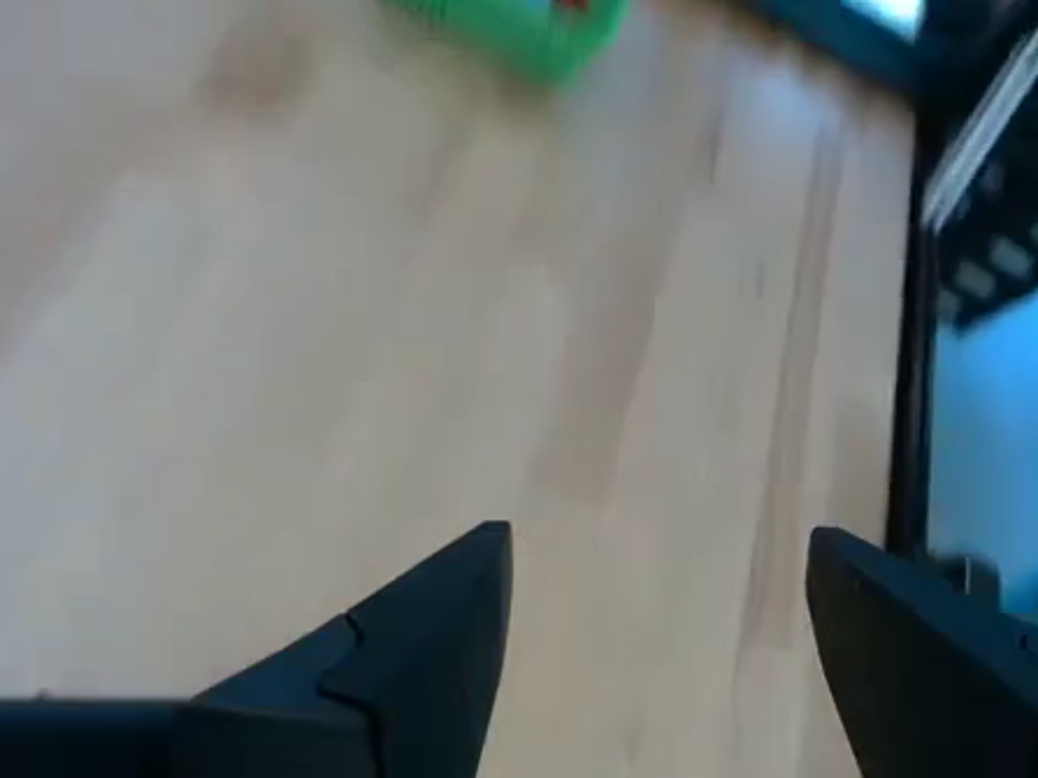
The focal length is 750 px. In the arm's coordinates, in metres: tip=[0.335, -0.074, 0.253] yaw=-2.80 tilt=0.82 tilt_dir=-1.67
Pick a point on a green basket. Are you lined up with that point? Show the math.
Green basket: at (546, 38)
Spot straight below the gripper: (366, 664)
Gap right in the image ≈ 0.064 m
Gap up in the image ≈ 0.369 m
Image right, in the arm's axes = (cos(yaw), sin(yaw)) = (cos(-2.80), sin(-2.80)) = (-0.942, -0.335)
Image up, in the arm's axes = (-sin(yaw), cos(yaw)) = (0.335, -0.942)
Move = gap right * image right + gap up * image up = 0.064 * (-0.942, -0.335) + 0.369 * (0.335, -0.942) = (0.063, -0.369) m
New position = tip + move = (0.335, -0.074) + (0.063, -0.369) = (0.398, -0.443) m
Distance to move = sqrt(0.063^2 + (-0.369)^2) = 0.374 m
Lined up (within 0.02 m)? 0.374 >= 0.02, so no
